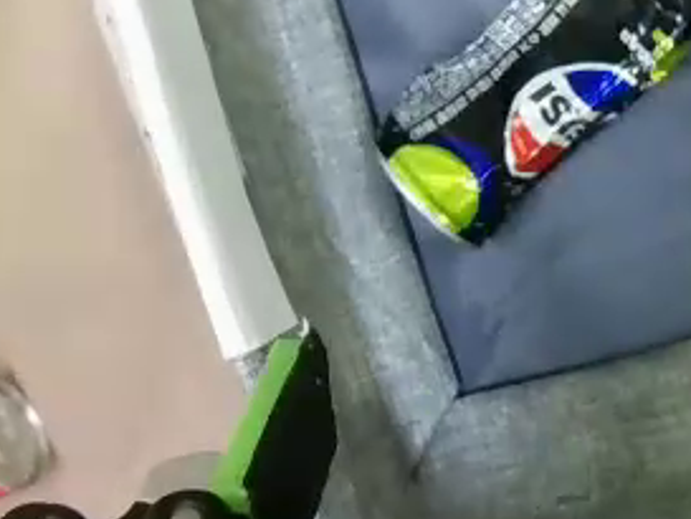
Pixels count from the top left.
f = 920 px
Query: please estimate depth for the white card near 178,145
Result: 24.1 cm
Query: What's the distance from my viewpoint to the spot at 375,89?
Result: 31.7 cm
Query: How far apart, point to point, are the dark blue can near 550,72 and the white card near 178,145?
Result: 11.0 cm
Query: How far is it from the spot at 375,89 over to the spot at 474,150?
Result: 6.2 cm
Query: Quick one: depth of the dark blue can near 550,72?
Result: 26.1 cm
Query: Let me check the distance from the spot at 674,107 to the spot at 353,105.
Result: 11.0 cm
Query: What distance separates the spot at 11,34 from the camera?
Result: 37.4 cm
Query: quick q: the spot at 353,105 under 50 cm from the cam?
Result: yes
